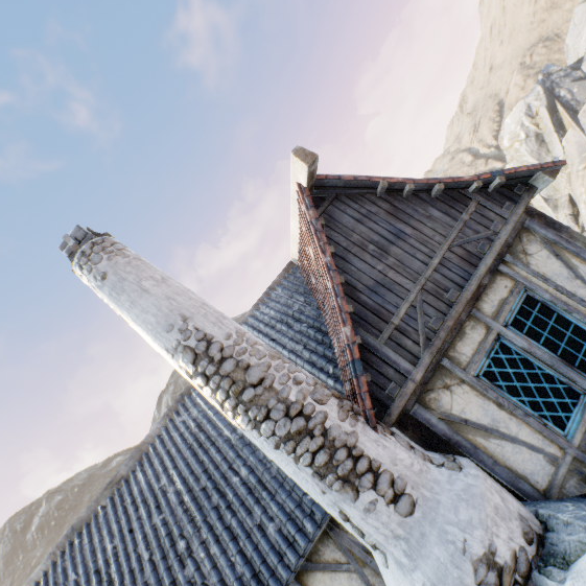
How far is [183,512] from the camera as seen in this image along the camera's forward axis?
528cm

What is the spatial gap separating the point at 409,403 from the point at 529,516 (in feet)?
5.09

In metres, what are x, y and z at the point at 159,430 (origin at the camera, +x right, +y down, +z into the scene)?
(-2.67, 2.75, 6.71)

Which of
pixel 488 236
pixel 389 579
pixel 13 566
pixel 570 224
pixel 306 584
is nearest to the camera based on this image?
pixel 389 579

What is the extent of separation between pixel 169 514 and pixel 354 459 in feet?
11.9

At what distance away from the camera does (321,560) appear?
441 centimetres

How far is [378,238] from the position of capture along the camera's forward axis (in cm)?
494

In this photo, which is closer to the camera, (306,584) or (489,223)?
(306,584)

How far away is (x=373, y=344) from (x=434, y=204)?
95.4 inches

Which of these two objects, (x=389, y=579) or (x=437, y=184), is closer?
(x=389, y=579)

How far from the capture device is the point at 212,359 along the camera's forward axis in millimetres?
4003

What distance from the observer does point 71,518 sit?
77.0 meters

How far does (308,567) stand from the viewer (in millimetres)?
4357

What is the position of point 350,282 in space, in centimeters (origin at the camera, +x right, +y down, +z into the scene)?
(81, -15, 472)

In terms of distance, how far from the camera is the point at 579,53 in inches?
1104

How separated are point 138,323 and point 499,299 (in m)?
5.01

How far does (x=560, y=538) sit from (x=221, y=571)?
393 centimetres

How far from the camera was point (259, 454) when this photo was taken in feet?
17.3

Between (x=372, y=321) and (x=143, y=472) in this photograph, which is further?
(x=143, y=472)

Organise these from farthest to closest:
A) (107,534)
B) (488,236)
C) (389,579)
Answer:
(107,534) > (488,236) > (389,579)

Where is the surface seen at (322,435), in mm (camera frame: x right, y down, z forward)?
(321, 1549, 3682)

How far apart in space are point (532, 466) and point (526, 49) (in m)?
55.9

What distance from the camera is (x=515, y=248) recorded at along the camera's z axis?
5.08 m
